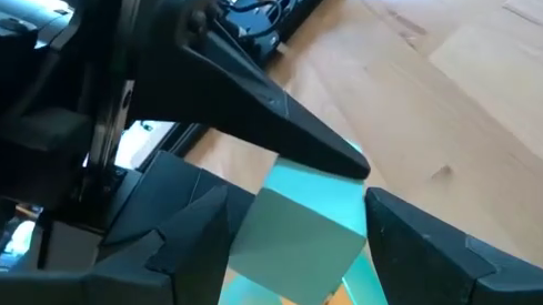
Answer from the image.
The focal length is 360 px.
### Depth estimate for the point at 506,149, please. (Unit: centimetres) No need to be exact.
26 cm

### Depth estimate for the mint block at 297,236, please. (Unit: centimetres) No need to be exact.
10 cm

### Depth estimate for the point at 110,113, please. (Unit: centimetres) No need to be exact.
11 cm

